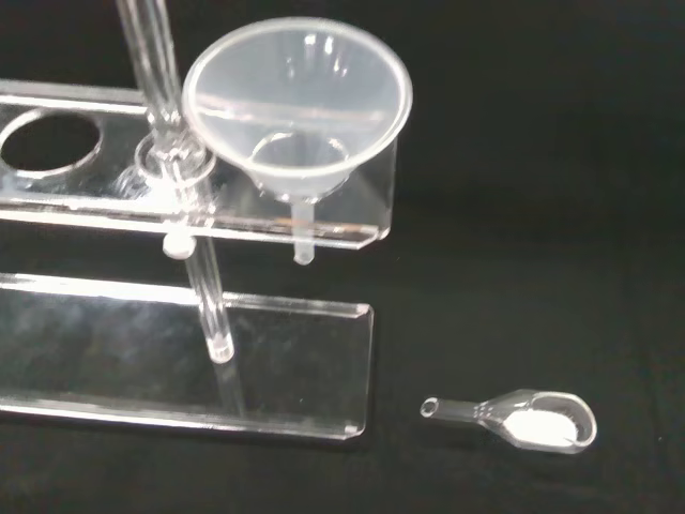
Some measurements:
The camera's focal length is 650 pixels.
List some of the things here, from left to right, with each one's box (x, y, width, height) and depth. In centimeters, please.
- glass tube: [117, 0, 117, 363], 28.7 cm
- clear plastic funnel: [183, 18, 229, 245], 29.9 cm
- clear glass scoop: [421, 390, 176, 64], 41.3 cm
- white powder: [503, 410, 75, 38], 41.2 cm

